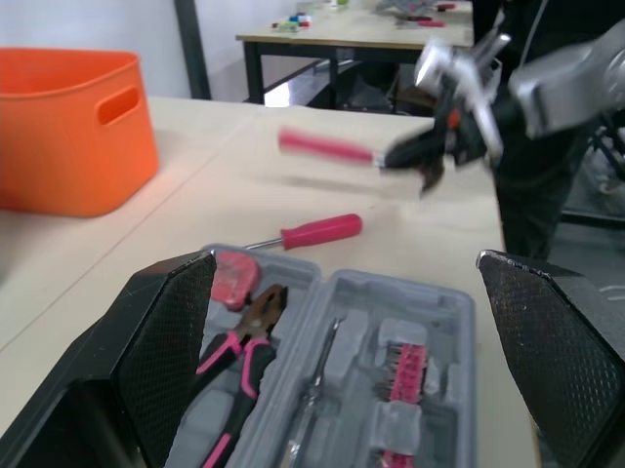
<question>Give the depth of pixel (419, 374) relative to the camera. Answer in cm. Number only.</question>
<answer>25.5</answer>
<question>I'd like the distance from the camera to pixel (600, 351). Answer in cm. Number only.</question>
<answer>5.9</answer>
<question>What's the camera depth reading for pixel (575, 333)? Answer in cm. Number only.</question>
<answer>6.4</answer>
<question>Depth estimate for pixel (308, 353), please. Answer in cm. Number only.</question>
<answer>26.6</answer>
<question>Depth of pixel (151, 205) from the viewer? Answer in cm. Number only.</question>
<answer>46.2</answer>
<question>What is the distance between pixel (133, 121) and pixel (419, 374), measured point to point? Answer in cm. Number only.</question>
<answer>41.5</answer>
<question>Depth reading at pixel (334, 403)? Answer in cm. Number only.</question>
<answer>24.9</answer>
